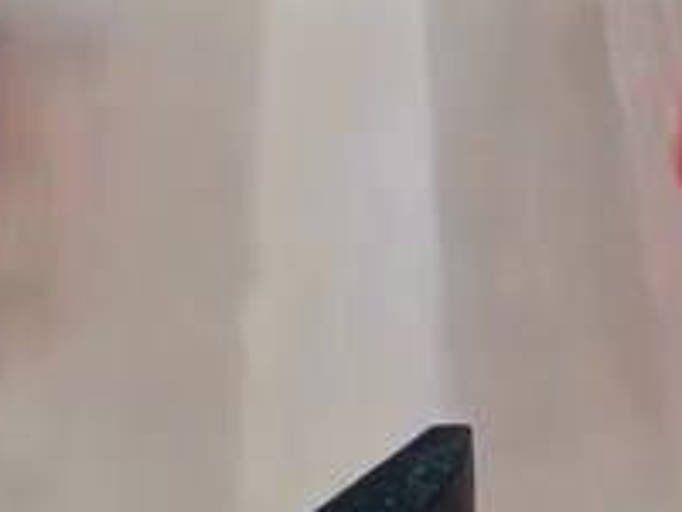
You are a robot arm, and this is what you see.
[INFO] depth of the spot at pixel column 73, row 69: 32.9 cm
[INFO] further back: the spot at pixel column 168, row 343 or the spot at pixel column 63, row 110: the spot at pixel column 63, row 110
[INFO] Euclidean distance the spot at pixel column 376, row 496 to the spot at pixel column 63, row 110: 25.4 cm
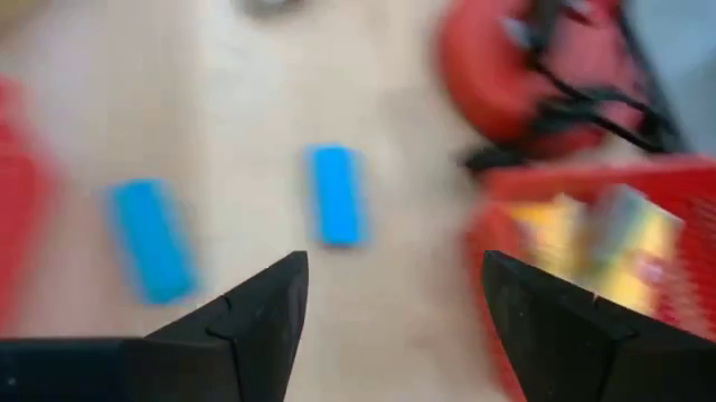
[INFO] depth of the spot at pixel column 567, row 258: 16.5 cm
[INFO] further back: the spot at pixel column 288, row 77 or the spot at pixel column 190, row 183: the spot at pixel column 288, row 77
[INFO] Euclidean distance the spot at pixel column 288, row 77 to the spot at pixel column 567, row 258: 17.9 cm
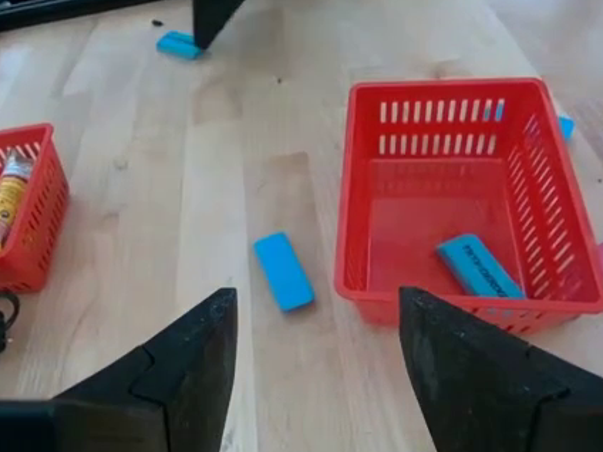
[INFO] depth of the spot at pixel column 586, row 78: 36.2 cm
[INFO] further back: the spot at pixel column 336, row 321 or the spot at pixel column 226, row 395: the spot at pixel column 336, row 321
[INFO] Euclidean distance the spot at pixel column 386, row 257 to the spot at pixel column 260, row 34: 28.4 cm
